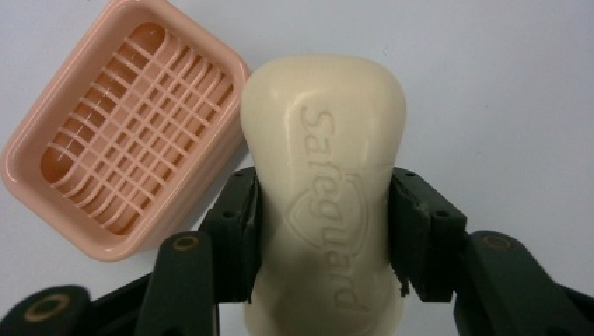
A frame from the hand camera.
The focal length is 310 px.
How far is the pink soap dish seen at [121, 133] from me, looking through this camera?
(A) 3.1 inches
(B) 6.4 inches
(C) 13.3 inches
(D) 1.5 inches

B

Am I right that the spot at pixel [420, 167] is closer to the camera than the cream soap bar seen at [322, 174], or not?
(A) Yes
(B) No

B

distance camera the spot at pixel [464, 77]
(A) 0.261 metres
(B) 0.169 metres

B

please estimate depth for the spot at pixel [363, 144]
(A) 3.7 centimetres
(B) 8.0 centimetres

B

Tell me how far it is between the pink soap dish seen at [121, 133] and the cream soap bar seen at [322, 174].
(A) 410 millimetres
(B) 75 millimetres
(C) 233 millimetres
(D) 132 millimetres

D

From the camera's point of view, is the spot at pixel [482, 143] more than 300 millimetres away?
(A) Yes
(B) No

B

